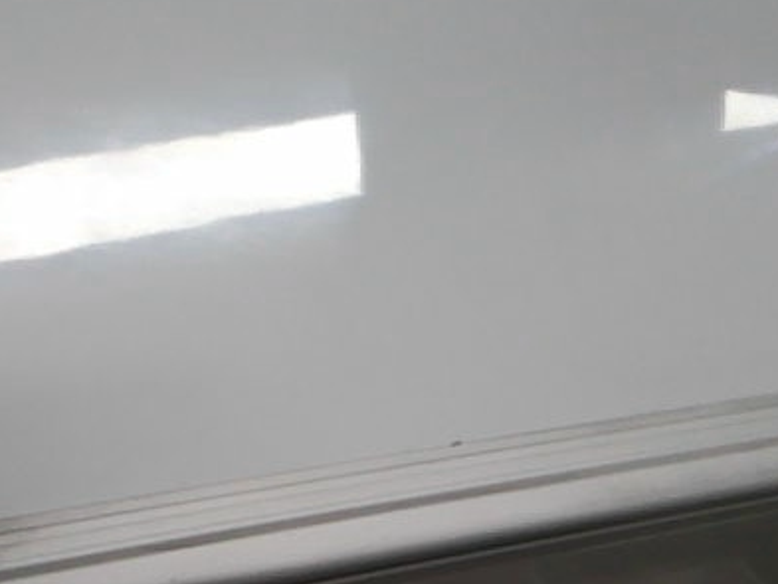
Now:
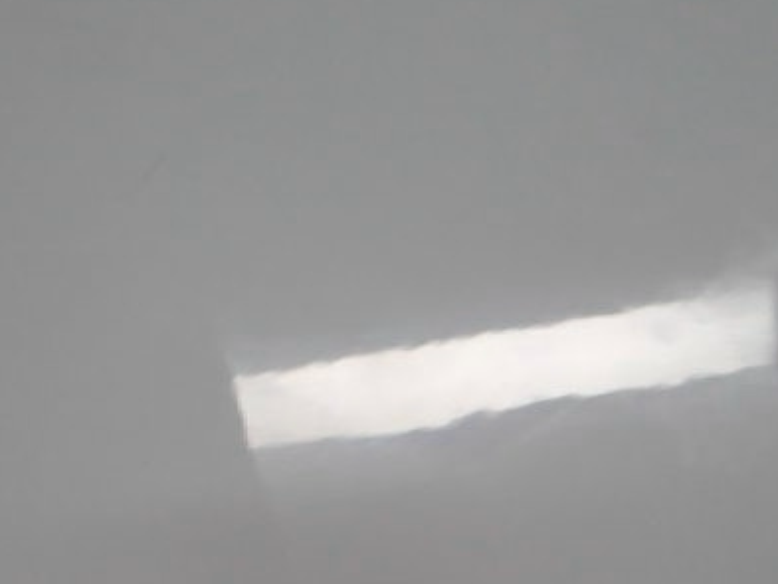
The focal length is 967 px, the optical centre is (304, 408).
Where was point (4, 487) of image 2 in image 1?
out of view
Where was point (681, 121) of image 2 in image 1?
out of view
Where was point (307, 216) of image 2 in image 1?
out of view
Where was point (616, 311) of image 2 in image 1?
out of view
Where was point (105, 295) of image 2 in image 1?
out of view
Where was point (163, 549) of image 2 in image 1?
out of view
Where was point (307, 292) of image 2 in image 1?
out of view
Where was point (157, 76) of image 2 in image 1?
out of view
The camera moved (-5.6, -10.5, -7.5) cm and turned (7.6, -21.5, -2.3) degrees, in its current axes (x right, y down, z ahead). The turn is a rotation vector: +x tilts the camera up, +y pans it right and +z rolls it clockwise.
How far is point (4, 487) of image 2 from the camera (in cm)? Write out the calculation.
Same point in image 1: out of view, so can't triangulate
Depth by eye: about 32.9 cm
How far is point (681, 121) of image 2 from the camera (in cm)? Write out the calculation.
Same point in image 1: out of view, so can't triangulate
Depth by eye: about 34.2 cm
